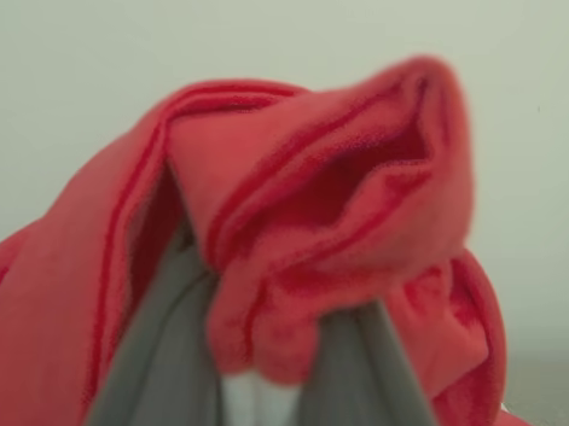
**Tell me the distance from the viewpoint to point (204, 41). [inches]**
28.1 in

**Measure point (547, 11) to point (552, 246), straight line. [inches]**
12.7 in

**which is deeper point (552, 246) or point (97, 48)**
Point (552, 246)

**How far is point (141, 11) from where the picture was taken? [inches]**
27.2 in

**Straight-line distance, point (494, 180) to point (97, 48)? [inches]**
21.4 in

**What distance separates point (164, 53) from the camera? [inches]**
28.0 in

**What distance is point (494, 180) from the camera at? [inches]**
32.6 in

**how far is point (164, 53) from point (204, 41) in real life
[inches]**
2.0 in

